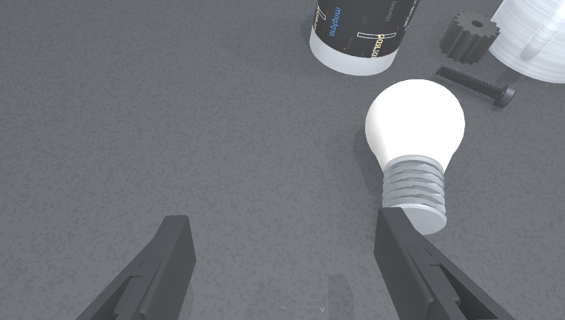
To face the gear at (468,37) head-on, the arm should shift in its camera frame up.
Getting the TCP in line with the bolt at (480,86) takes 13.3 centimetres to the right and 1.9 centimetres up.
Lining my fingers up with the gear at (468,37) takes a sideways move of 13.4 centimetres to the right.
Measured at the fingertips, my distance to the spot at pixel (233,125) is 10.1 centimetres.
